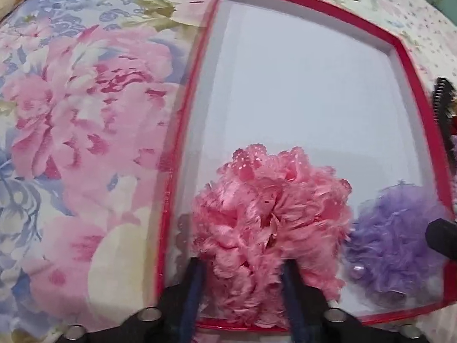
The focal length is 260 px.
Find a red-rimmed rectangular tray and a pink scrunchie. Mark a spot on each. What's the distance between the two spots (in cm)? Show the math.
Red-rimmed rectangular tray: at (287, 69), depth: about 19.4 cm
Pink scrunchie: at (271, 208), depth: about 11.8 cm
Gap across the image: about 11.4 cm
Depth gap = 19.4 - 11.8 = 7.6 cm
Total distance = sqrt(gap across the image^2 + depth gap^2) = sqrt(11.4^2 + 7.6^2) = 13.7 cm
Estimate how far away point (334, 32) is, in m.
0.229
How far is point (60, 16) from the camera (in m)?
0.162
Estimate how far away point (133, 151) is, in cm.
14.6
